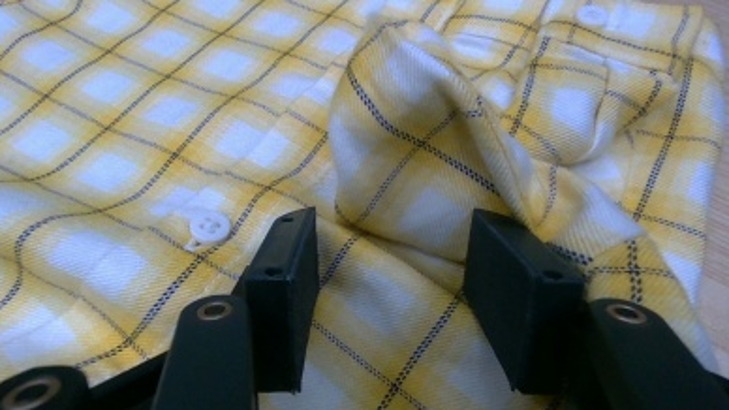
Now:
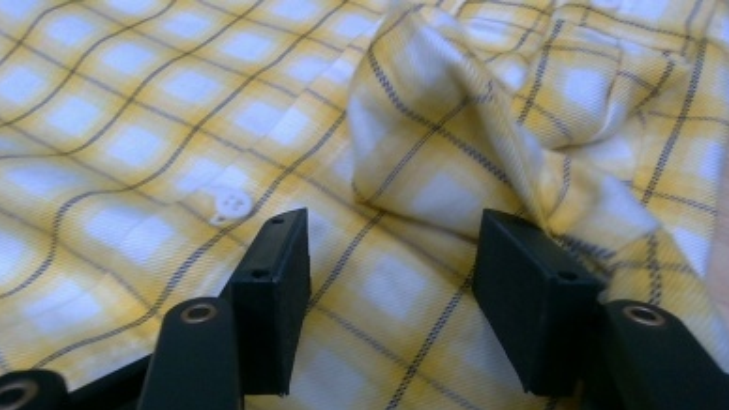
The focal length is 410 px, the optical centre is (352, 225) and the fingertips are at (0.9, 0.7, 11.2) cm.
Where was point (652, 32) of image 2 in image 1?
[639, 51]
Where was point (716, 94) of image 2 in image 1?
[704, 113]
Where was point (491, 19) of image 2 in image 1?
[477, 35]
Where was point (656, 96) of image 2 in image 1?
[644, 115]
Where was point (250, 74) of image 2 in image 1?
[231, 94]
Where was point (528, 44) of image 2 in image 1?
[515, 61]
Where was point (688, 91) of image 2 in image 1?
[676, 110]
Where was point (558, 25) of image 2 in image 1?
[545, 42]
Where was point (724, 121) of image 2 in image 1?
[711, 141]
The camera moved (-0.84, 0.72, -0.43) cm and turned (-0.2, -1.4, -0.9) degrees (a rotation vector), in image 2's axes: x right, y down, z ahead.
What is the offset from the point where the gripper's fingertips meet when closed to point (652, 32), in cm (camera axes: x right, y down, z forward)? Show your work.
Match in image 1: (639, 51)
Lens distortion: small
Without the rotation = (639, 51) rotated by (0.2, 1.4, 0.9) degrees = (657, 51)
Parallax in y = 51 − 32 = 19 px
Pixels from centre = 51 − 225 = -174 px
Depth = (focal length × move down − pixels from centre × move ahead) ÷ parallax = (410 × 0.72 − (-174) × (-0.43)) ÷ 19 = (295.2 − 74.82) ÷ 19 = 220.38 ÷ 19 = 11.6 cm
Right of the camera = (x − centre x) × depth ÷ focal length = (652 − 352) × 11.6 ÷ 410 = 8.5 cm
Down from the camera = (y − centre y) × depth ÷ focal length = (32 − 225) × 11.6 ÷ 410 = -5.5 cm
Offset = (right, down, depth) − fingertips = (8.5, -5.5, 11.6) − (0.9, 0.7, 11.2) = (7.6, -6.2, 0.4) cm
Between the fingers? no
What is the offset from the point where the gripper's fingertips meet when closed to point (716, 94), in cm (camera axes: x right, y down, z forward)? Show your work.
Match in image 1: (704, 113)
Lens distortion: small
Without the rotation = (704, 113) rotated by (0.2, 1.4, 0.9) degrees = (724, 115)
Parallax in y = 115 − 94 = 21 px
Pixels from centre = 115 − 225 = -110 px
Depth = (focal length × move down − pixels from centre × move ahead) ÷ parallax = (410 × 0.72 − (-110) × (-0.43)) ÷ 21 = (295.2 − 47.3) ÷ 21 = 247.9 ÷ 21 = 11.8 cm
Right of the camera = (x − centre x) × depth ÷ focal length = (716 − 352) × 11.8 ÷ 410 = 10.5 cm
Down from the camera = (y − centre y) × depth ÷ focal length = (94 − 225) × 11.8 ÷ 410 = -3.8 cm
Offset = (right, down, depth) − fingertips = (10.5, -3.8, 11.8) − (0.9, 0.7, 11.2) = (9.6, -4.5, 0.6) cm
Between the fingers? no
